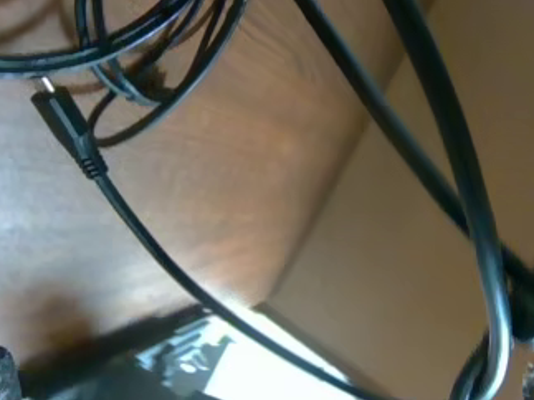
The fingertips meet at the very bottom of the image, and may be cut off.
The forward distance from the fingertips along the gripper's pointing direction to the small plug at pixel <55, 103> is 21.2 centimetres.
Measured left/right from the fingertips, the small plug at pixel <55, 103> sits 12.5 centimetres to the left.
